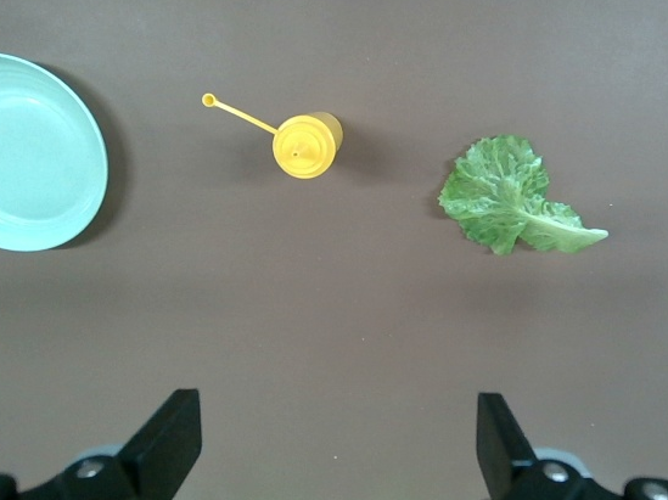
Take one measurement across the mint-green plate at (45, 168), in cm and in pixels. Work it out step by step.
Real span ≈ 18.4 cm
Opposite edges: (45, 69), (45, 248)
Span in the image = 248 - 69 = 179 px
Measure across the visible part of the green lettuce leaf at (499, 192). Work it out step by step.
Real span ≈ 13.7 cm
Opposite edges: (466, 153), (549, 249)
Span in the image = sqrt((549 - 466)^2 + (249 - 153)^2) = 127 px
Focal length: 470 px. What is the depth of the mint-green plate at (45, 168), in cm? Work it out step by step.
Distance = focal length * real span / span in the image = 470 * 18.4 / 179 = 48.3 cm
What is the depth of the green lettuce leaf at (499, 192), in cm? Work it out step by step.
Distance = focal length * real span / span in the image = 470 * 13.7 / 127 = 50.7 cm
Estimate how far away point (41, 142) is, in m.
0.485
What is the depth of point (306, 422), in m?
0.584
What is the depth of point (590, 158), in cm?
50.0
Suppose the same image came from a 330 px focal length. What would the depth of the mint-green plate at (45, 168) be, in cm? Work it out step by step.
Distance = focal length * real span / span in the image = 330 * 18.4 / 179 = 33.9 cm
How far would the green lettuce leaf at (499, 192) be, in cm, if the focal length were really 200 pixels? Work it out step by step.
Distance = focal length * real span / span in the image = 200 * 13.7 / 127 = 21.6 cm
